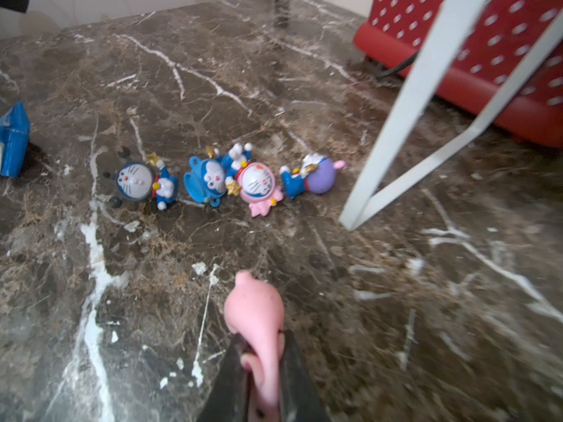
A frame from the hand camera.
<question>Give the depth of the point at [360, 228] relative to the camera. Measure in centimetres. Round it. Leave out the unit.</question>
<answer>19</answer>
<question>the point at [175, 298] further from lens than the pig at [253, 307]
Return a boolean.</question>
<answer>True</answer>
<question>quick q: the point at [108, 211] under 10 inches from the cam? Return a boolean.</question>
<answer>True</answer>
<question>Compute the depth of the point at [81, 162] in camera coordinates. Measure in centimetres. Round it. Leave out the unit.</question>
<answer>20</answer>
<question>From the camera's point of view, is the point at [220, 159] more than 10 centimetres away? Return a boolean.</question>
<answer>True</answer>
